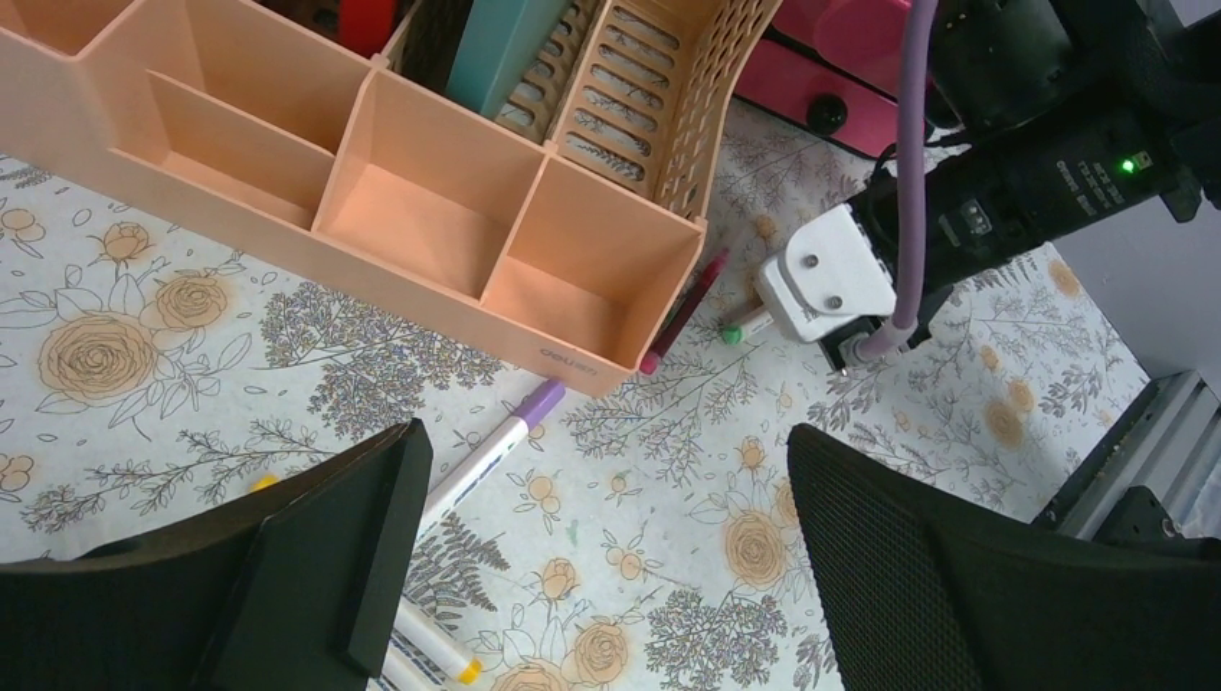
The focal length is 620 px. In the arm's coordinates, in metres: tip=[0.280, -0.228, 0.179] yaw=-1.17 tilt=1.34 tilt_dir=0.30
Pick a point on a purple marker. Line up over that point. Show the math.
Purple marker: at (497, 439)
Spot straight below the gripper: (467, 534)
Offset right in the picture ≈ 0.008 m
Offset up in the picture ≈ 0.044 m
Picture right, in the arm's axes = (cos(yaw), sin(yaw)) = (cos(-1.17), sin(-1.17)) = (0.390, -0.921)
Picture up, in the arm's axes = (-sin(yaw), cos(yaw)) = (0.921, 0.390)
Move = offset right × picture right + offset up × picture up = 0.008 × (0.390, -0.921) + 0.044 × (0.921, 0.390) = (0.044, 0.010) m
New position = tip + move = (0.280, -0.228) + (0.044, 0.010) = (0.324, -0.218) m
Distance to move = √(0.044² + 0.010²) = 0.045 m
Lined up before the move (within 0.02 m)? 0.045 ≥ 0.02, so no
